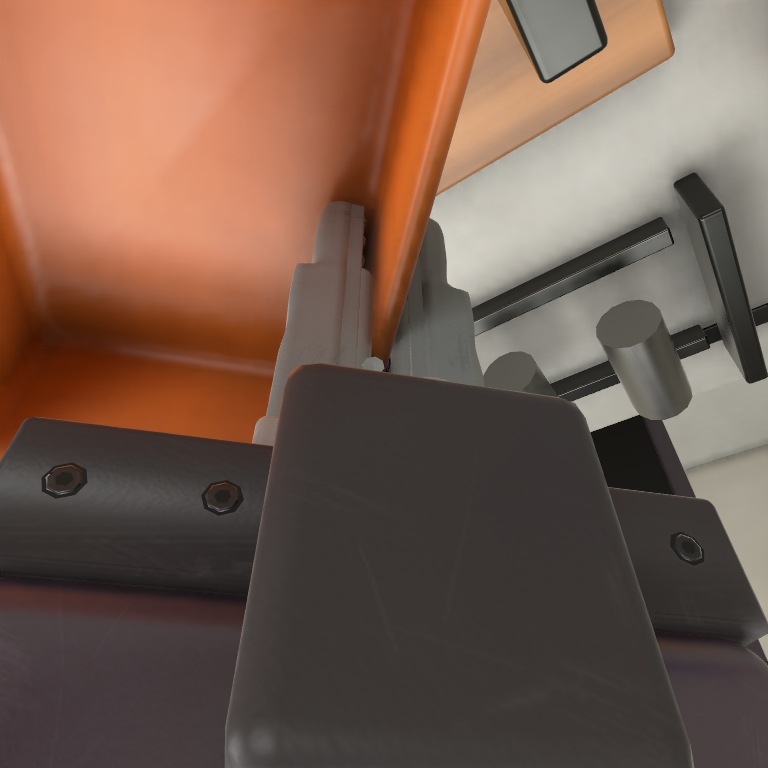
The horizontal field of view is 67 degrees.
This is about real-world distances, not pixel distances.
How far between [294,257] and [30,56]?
70mm

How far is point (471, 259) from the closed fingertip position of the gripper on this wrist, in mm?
299

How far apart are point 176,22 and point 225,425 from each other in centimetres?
9.9

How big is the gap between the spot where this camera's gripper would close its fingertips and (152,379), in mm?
77

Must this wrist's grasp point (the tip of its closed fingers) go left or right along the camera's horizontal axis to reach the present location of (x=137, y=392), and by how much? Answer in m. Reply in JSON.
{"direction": "left", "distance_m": 0.069}

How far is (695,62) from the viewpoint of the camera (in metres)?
0.340

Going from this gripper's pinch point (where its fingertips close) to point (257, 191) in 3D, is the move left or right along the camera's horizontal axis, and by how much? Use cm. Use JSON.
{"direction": "left", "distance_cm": 2.9}

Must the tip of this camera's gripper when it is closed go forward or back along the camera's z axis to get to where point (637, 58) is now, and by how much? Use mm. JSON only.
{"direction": "forward", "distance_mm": 162}

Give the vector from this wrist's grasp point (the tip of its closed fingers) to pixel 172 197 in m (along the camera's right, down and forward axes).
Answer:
(-0.050, -0.012, -0.012)

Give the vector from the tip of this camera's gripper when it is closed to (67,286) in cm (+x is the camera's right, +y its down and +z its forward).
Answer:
(-8.7, 0.7, 0.8)

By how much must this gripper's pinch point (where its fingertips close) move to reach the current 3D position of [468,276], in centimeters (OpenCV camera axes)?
(6.9, -5.0, 29.6)

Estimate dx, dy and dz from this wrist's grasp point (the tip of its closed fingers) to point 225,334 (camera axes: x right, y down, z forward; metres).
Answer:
(-0.046, 0.020, 0.021)

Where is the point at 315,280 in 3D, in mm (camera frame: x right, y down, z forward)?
(-14, -21, 117)

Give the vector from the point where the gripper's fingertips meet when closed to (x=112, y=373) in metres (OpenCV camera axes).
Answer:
(-0.078, 0.031, 0.017)

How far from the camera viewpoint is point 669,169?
38.7 centimetres

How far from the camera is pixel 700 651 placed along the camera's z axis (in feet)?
0.220

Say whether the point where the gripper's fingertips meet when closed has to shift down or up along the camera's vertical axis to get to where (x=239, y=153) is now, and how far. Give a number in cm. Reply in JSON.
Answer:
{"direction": "up", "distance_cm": 1.9}

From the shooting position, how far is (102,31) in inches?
4.60

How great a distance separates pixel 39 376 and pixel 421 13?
0.138m

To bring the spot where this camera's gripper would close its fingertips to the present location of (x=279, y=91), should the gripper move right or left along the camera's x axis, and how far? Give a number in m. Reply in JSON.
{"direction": "left", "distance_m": 0.020}
